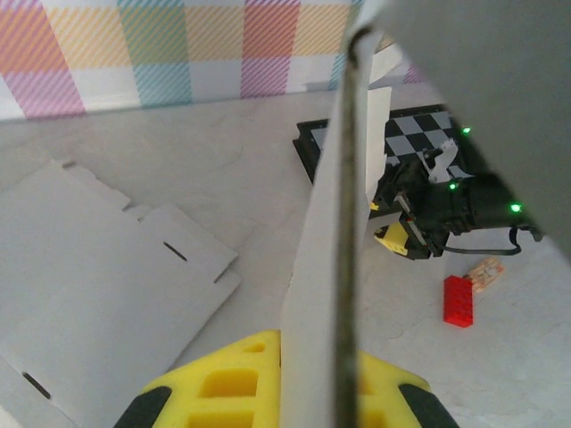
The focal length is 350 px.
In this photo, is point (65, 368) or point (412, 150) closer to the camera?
point (65, 368)

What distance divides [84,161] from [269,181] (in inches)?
11.09

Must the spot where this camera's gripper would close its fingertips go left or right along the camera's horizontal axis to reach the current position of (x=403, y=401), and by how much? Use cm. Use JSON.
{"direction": "right", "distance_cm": 2.0}

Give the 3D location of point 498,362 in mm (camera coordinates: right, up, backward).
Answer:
(284, -192, -451)

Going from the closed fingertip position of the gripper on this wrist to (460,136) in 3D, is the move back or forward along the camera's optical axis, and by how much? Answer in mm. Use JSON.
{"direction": "forward", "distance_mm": 239}

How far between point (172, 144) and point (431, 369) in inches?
19.47

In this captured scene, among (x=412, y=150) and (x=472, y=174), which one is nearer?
(x=472, y=174)

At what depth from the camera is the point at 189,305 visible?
1.372 feet

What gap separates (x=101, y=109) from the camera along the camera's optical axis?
58.2cm

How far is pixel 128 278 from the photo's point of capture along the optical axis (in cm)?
42.0

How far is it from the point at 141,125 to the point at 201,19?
0.19 meters

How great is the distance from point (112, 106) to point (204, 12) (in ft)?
0.72

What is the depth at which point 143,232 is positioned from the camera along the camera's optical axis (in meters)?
0.45

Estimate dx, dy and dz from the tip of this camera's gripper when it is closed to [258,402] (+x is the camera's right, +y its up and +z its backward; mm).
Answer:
(-5, 3, 34)

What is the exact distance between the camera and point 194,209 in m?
0.51

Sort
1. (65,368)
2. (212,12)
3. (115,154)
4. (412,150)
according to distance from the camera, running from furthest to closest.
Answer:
(412,150)
(115,154)
(212,12)
(65,368)

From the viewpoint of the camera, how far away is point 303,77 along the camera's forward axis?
2.139 feet

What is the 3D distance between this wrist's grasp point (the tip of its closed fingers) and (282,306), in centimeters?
36.7

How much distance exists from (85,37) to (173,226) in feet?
0.96

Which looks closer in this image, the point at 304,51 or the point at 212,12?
the point at 212,12

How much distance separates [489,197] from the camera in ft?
1.09

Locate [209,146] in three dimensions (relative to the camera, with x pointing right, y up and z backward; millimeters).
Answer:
(-117, 112, -574)

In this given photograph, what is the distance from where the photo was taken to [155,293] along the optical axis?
1.366ft

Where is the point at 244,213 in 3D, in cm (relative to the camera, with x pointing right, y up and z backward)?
(-5.2, 0.2, -51.6)

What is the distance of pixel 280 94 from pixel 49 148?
0.40 m

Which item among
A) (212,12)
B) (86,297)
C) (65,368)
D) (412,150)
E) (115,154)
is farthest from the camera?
(412,150)

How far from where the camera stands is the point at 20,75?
0.50 m
